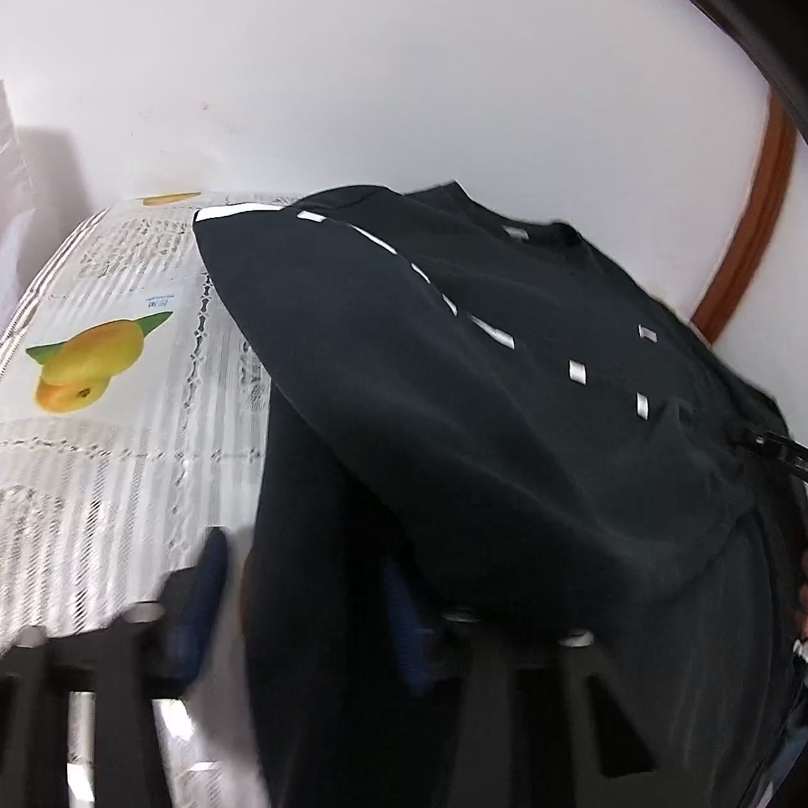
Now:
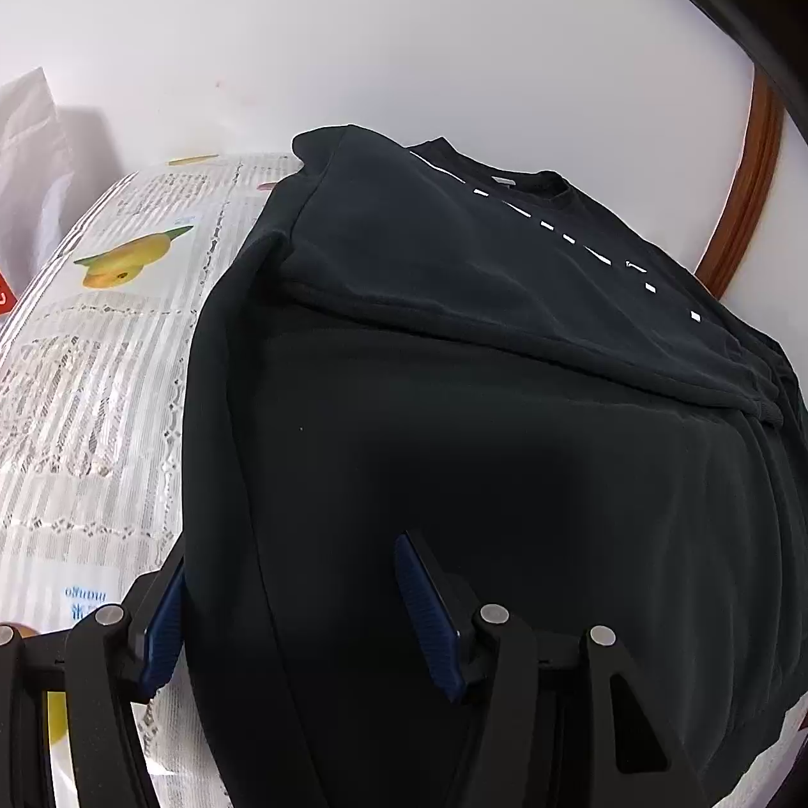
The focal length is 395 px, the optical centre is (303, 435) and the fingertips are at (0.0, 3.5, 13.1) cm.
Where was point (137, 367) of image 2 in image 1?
[115, 548]
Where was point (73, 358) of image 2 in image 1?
[32, 520]
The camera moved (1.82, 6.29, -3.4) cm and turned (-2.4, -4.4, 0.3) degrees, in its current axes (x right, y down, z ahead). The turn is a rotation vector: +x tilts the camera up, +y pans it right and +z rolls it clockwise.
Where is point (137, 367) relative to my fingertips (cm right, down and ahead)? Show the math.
Match in image 1: (115, 548)
Lens distortion: too large to triangulate
Depth by eye ≈ 15.9 cm
Right of the camera ≈ -7.2 cm
Down from the camera ≈ -2.9 cm
From the fingertips = (right, down, depth) − fingertips = (-7.2, -2.9, 15.9) − (0.0, 3.5, 13.1) = (-7.2, -6.4, 2.8) cm
Is that point where the fingertips would close? no
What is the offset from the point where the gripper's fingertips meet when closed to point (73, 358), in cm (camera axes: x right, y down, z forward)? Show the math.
Match in image 1: (32, 520)
Lens distortion: too large to triangulate
Depth by eye ≈ 16.3 cm
Right of the camera ≈ -11.0 cm
Down from the camera ≈ -3.7 cm
From the fingertips = (right, down, depth) − fingertips = (-11.0, -3.7, 16.3) − (0.0, 3.5, 13.1) = (-11.0, -7.2, 3.2) cm
Is that point where the fingertips would close? no
